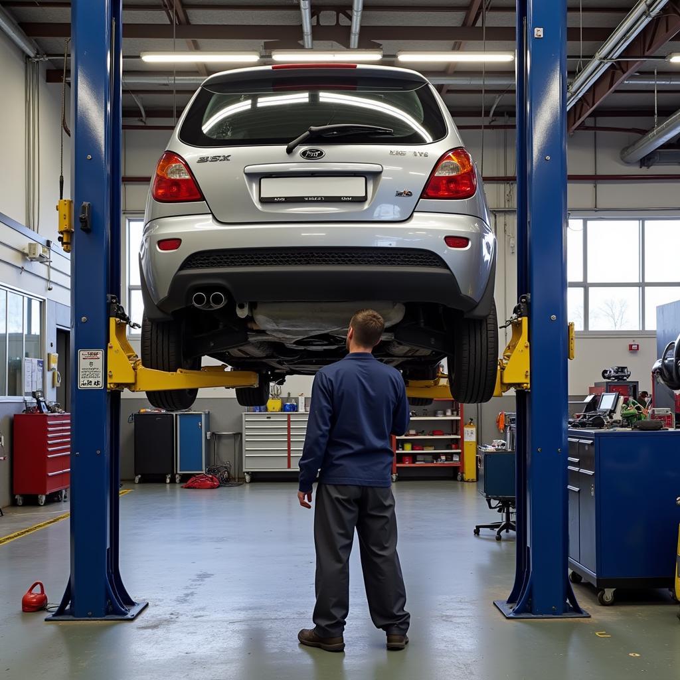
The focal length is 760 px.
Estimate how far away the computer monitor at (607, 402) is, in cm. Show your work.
Edges: (598, 405), (620, 405)
True size ≈ 17.5 cm
Size in the image = 620 − 598 = 22 px
Distance = focal length × true size ÷ size in the image = 760 × 17.5 ÷ 22 = 604.5 cm
